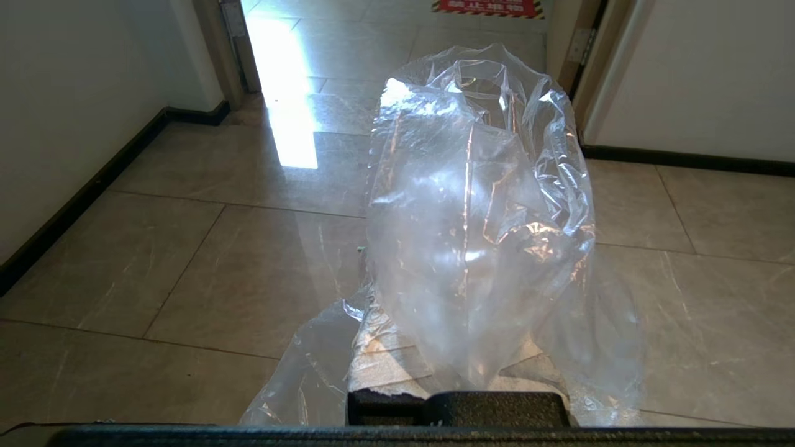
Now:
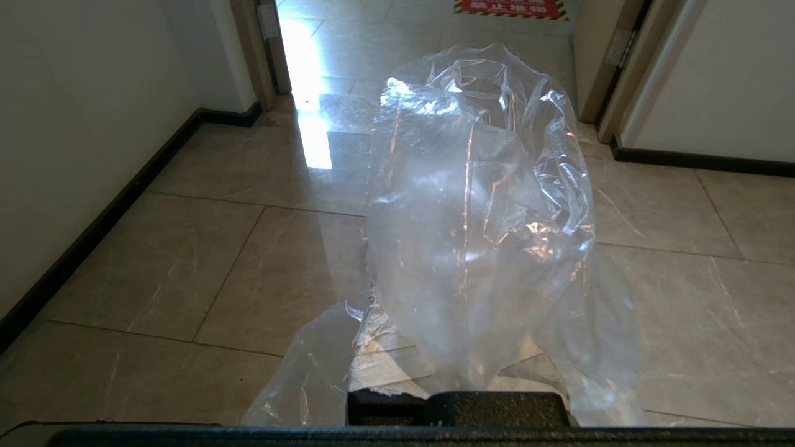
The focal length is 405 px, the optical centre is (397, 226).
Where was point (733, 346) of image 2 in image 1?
[679, 338]
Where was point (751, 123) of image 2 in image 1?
[707, 120]
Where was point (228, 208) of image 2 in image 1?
[189, 206]
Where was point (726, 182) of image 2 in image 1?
[686, 178]
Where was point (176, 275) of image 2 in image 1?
[132, 273]
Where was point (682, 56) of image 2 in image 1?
[637, 54]
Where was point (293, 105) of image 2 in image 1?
[263, 103]
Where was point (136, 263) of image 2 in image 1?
[92, 261]
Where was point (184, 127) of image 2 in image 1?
[149, 126]
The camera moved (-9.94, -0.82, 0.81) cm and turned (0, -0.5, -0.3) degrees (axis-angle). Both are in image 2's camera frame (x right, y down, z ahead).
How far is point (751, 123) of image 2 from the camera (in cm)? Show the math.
Same point in image 1: (707, 120)
Lens distortion: small
Corrected for the turn = (707, 120) rotated by (0, 0.5, 0.3) degrees = (713, 121)
Parallax in x = 713 − 751 = -38 px
Pixels from centre = 713 − 397 = 316 px
Depth = (focal length × move right − pixels from centre × move ahead) ÷ parallax = (405 × (-9.94) − 316 × 0.81) ÷ (-38) = (-4025.7 − 255.96) ÷ (-38) = -4281.66 ÷ (-38) = 112.7 cm
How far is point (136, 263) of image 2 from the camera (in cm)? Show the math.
Same point in image 1: (92, 261)
Lens distortion: small
Corrected for the turn = (92, 261) rotated by (0, 0.5, 0.3) degrees = (97, 259)
Parallax in x = 97 − 136 = -39 px
Pixels from centre = 97 − 397 = -300 px
Depth = (focal length × move right − pixels from centre × move ahead) ÷ parallax = (405 × (-9.94) − (-300) × 0.81) ÷ (-39) = (-4025.7 − (-243)) ÷ (-39) = -3782.7 ÷ (-39) = 97.0 cm
